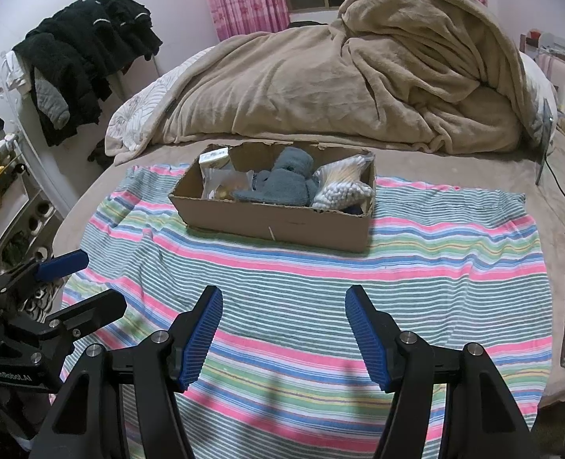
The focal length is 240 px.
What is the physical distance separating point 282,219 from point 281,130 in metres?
0.326

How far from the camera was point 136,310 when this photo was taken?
0.823 feet

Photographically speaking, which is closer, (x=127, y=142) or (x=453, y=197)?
(x=453, y=197)

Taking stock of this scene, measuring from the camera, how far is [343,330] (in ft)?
0.718

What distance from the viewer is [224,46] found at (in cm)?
58.2

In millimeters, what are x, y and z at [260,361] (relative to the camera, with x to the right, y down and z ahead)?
(-23, 136, 223)

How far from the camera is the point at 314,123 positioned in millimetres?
472

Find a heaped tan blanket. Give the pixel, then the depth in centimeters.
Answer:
(366, 85), 40.4 centimeters

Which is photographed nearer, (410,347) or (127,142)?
(410,347)

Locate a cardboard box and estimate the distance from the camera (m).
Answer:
[272, 223], 0.275 m

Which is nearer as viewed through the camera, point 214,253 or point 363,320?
point 363,320

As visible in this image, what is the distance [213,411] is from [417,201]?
1.196ft

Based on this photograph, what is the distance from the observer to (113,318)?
112mm

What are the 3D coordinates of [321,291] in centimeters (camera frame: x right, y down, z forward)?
(4.0, 6.5, 24.7)

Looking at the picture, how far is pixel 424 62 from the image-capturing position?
325 millimetres

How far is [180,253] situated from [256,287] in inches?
5.15

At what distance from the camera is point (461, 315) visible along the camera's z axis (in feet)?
0.597

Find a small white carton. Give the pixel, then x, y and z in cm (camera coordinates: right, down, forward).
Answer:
(214, 158), at (-9.7, -10.1, 32.8)

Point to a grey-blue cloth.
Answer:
[284, 180]

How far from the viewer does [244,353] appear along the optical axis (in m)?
0.231

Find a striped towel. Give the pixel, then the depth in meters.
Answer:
[327, 267], 0.264 meters

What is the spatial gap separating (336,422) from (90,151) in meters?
2.059
